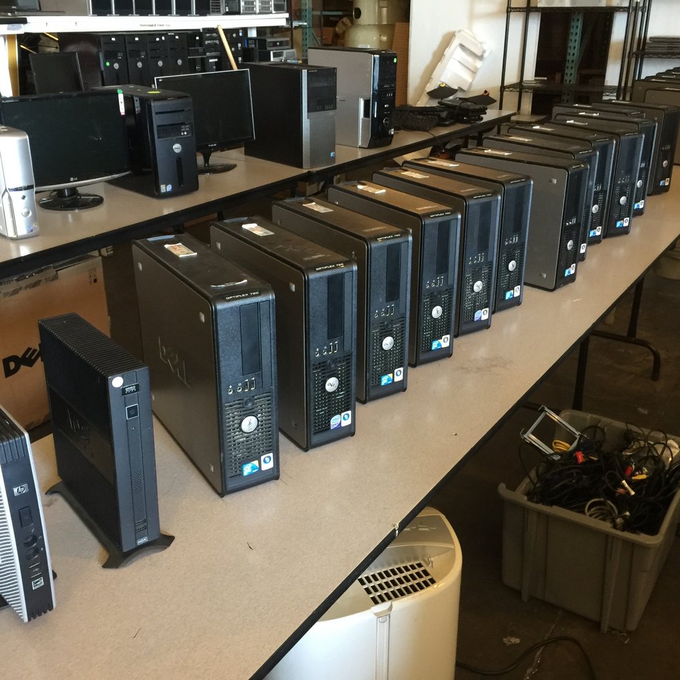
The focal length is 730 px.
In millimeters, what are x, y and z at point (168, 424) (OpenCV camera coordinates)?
(-293, 145, 1248)

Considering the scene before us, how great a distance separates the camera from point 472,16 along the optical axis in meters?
5.59

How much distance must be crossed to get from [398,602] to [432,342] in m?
0.52

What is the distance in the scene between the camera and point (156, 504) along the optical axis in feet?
3.17

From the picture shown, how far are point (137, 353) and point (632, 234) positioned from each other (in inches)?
73.7

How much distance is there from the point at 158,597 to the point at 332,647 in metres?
0.32

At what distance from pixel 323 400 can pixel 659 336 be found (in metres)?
2.69

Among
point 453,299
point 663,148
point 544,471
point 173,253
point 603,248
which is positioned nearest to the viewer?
point 173,253

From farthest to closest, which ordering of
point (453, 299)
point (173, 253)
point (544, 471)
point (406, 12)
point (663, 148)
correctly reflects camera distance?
point (406, 12)
point (663, 148)
point (544, 471)
point (453, 299)
point (173, 253)

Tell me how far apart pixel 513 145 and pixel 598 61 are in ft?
12.9

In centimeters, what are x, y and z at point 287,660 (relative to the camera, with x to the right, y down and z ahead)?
(-8, 48, 110)

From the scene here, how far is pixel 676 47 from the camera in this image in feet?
15.7

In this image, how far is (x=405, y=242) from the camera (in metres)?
1.23

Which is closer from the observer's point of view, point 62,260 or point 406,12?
point 62,260

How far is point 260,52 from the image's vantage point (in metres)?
4.44

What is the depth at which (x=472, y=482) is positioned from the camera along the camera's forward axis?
2.33 meters

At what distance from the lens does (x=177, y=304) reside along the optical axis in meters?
1.07

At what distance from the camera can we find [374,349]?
1282mm

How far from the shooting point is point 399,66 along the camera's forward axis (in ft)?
20.2

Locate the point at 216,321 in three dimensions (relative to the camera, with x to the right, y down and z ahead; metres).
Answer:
(-0.16, -0.02, 0.96)

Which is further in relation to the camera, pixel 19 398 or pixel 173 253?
pixel 19 398

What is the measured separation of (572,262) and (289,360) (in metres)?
1.04

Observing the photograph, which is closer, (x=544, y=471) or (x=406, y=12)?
(x=544, y=471)
